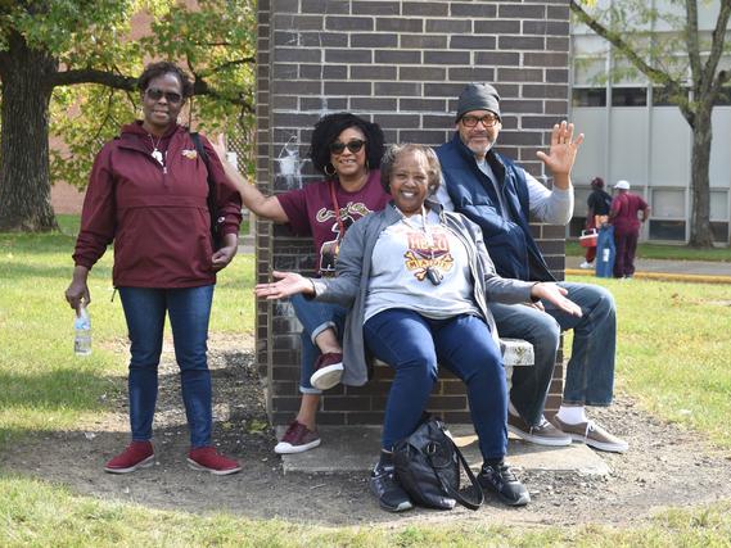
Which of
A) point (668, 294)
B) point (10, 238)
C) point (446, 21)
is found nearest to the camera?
point (446, 21)

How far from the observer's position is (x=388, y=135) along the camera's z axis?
6733mm

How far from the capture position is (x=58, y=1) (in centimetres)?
1971

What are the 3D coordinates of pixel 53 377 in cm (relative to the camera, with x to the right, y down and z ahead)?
(-201, 67, 816)

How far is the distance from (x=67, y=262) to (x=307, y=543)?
13.5m

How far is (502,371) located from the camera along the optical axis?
18.0 feet

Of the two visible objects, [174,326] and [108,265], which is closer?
[174,326]

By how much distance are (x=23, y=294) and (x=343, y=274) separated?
7.51 metres

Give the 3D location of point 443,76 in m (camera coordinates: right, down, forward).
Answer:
(0.42, -1.06, 6.73)

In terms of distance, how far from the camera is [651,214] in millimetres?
34317

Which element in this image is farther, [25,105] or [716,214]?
[716,214]

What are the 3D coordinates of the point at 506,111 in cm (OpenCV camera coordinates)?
(76, -88, 680)

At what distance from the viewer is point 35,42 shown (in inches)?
805

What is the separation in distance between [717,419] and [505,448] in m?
2.23

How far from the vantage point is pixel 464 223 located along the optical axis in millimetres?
5987

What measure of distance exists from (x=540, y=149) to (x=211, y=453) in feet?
7.88

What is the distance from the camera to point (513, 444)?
644cm

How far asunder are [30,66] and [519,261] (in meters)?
19.8

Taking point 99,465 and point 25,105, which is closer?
point 99,465

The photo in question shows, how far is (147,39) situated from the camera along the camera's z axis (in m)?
23.8

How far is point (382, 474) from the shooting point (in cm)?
549

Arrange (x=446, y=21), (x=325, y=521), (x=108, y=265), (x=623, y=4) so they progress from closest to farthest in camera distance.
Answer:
(x=325, y=521) < (x=446, y=21) < (x=108, y=265) < (x=623, y=4)

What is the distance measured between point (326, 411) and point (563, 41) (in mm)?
2365
